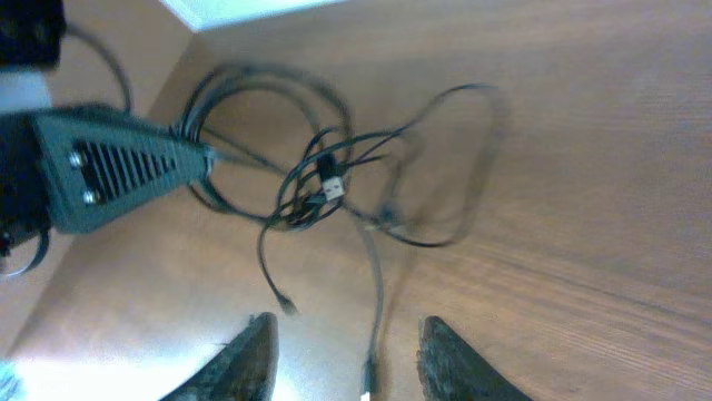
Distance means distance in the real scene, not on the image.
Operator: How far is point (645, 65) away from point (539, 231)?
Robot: Roughly 186 mm.
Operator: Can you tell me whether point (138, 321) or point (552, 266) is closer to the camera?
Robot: Point (552, 266).
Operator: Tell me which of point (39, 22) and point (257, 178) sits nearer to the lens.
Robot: Point (39, 22).
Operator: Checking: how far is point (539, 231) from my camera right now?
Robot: Roughly 317 mm.
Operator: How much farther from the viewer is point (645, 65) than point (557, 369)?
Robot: Roughly 61 mm.
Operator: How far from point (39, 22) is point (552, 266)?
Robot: Roughly 376 mm.
